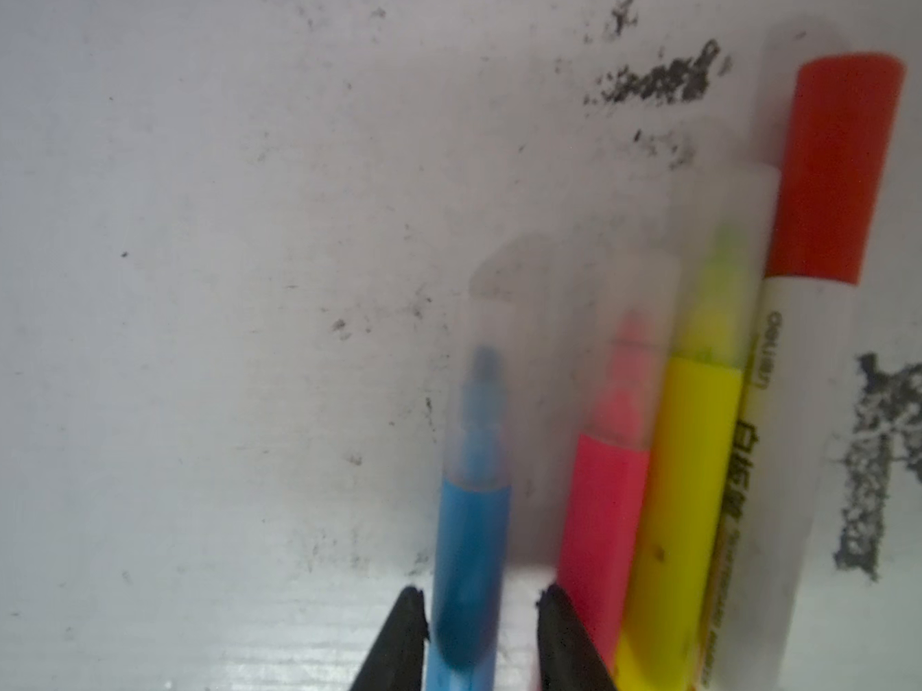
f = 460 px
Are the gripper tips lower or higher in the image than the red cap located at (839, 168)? lower
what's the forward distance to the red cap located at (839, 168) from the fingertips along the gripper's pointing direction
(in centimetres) 2.6 cm
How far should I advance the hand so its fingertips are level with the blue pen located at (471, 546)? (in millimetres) 6 mm
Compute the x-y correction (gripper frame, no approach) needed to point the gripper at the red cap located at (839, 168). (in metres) 0.066 m right and 0.077 m up
